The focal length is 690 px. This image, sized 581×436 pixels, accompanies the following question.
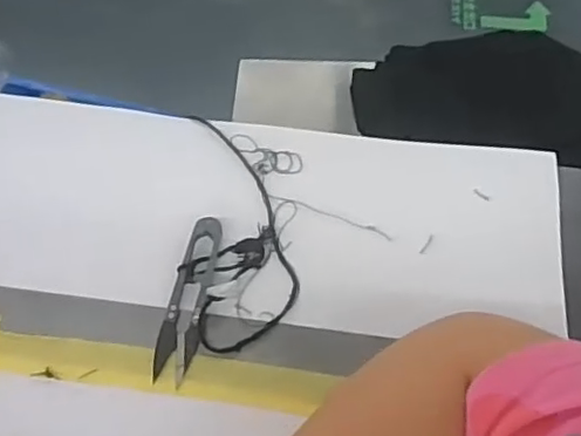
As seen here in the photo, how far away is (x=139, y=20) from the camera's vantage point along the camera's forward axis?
1.651m

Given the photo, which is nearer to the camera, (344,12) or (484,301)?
(484,301)

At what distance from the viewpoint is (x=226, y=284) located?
1.353 feet

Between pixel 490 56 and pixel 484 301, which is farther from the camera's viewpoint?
pixel 490 56

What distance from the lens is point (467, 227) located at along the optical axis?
1.432ft

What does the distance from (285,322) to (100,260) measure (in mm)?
121

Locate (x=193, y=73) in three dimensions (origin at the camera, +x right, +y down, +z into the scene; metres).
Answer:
(-0.239, -0.358, 1.718)

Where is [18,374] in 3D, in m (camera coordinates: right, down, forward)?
(-0.150, 0.086, 0.382)

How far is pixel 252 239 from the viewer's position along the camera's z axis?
0.429m

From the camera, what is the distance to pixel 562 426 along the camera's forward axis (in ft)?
0.863

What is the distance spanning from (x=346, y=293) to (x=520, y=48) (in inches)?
20.75

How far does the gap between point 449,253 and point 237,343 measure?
142mm

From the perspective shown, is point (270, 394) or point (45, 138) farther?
point (45, 138)

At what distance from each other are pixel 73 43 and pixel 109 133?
127.1 cm

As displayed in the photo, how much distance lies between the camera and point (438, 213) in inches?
17.36

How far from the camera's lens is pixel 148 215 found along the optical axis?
442 millimetres

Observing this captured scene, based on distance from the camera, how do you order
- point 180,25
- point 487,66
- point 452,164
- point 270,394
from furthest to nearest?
1. point 180,25
2. point 487,66
3. point 452,164
4. point 270,394

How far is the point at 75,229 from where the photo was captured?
1.456 feet

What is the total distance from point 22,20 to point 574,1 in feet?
4.323

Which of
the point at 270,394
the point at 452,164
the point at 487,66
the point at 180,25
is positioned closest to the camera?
the point at 270,394

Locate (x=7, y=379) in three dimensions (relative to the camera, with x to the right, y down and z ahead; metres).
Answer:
(-0.155, 0.089, 0.381)

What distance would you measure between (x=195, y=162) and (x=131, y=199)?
48 mm

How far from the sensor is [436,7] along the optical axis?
1.684 meters
